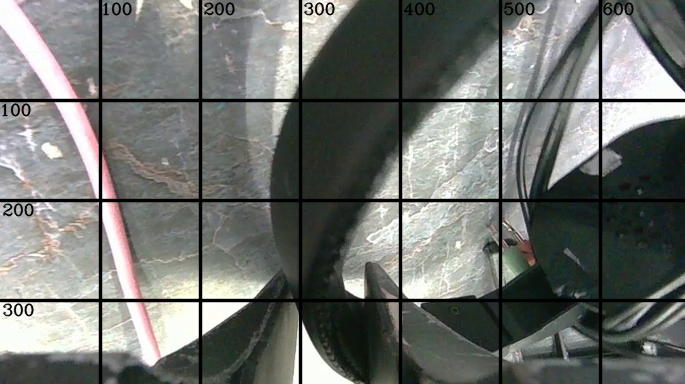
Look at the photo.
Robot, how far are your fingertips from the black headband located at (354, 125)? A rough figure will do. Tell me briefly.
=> Roughly 3 inches.
